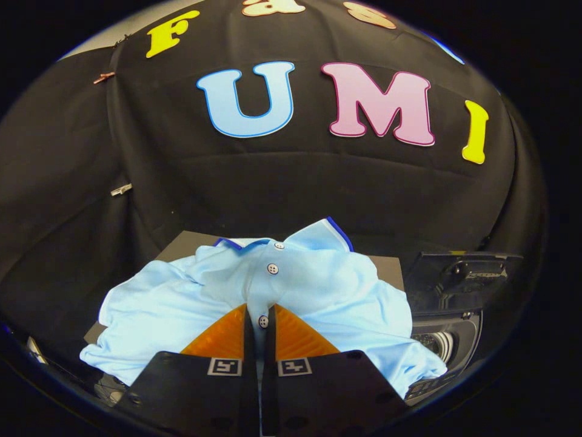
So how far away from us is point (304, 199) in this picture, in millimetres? approx. 732 mm
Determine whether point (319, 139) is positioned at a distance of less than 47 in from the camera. yes
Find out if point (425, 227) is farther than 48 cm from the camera yes
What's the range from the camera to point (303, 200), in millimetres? approx. 734 mm
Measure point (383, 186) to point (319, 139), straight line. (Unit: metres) approx. 0.287 m
